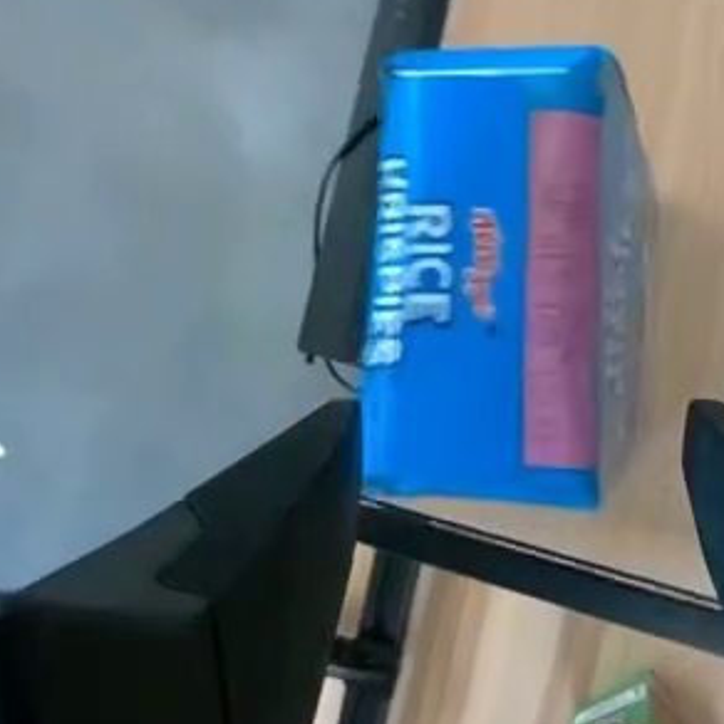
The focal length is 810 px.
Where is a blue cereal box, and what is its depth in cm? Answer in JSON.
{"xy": [514, 172], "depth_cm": 12.0}
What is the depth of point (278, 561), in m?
0.07
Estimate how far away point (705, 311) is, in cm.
23.3
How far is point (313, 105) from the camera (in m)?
1.34
